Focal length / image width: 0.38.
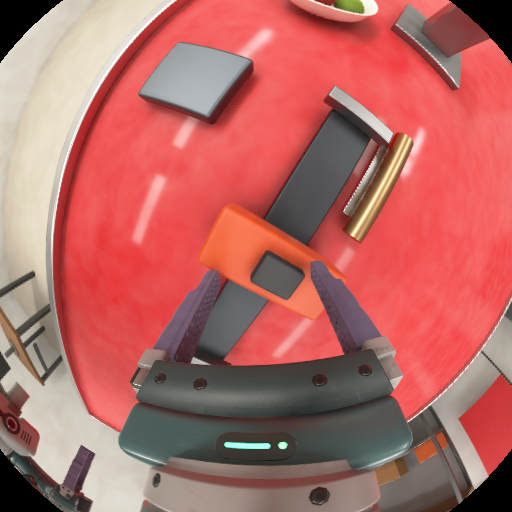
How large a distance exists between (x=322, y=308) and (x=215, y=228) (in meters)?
0.132

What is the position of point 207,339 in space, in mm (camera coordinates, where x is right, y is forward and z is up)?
(-73, 266, -126)

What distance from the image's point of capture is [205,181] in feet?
0.717

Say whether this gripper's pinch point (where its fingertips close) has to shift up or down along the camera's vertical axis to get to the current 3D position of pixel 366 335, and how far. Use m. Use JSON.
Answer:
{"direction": "down", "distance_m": 0.019}

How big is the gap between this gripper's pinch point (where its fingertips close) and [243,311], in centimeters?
10.3

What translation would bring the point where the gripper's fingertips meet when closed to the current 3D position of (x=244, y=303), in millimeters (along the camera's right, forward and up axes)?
(-22, 77, -46)

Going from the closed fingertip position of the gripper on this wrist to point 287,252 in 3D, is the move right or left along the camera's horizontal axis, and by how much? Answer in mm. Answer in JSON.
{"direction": "right", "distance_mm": 20}

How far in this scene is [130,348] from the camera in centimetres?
31.5

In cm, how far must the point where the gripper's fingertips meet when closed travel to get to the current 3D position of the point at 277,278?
1.3

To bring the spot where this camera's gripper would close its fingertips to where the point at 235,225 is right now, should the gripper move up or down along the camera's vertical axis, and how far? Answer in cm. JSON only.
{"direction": "up", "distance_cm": 4.2}

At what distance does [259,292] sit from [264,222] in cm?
6.8

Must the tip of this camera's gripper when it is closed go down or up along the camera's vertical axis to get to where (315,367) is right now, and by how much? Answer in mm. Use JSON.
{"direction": "down", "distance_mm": 19}

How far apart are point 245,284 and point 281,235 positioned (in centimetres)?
5.6

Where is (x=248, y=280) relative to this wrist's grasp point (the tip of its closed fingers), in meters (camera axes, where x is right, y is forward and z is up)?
(-0.014, 0.010, -0.007)

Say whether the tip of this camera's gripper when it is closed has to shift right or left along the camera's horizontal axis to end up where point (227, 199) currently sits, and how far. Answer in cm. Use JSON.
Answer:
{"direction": "left", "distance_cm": 4.2}

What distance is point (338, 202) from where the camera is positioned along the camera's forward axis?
225 mm

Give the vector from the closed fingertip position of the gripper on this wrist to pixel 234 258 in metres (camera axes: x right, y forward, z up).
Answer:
(-0.027, 0.003, 0.014)

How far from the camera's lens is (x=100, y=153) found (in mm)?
198

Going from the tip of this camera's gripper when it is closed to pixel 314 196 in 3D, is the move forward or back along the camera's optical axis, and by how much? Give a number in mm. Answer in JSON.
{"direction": "forward", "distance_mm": 35}

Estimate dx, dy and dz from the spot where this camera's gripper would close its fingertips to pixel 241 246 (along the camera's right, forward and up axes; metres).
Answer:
(-0.020, -0.001, 0.024)
